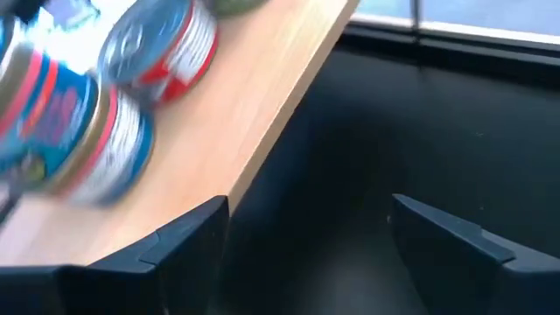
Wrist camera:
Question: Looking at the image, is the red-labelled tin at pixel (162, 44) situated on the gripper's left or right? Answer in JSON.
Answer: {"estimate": "left"}

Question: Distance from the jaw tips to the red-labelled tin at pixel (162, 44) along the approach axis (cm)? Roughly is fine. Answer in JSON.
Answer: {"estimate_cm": 9}

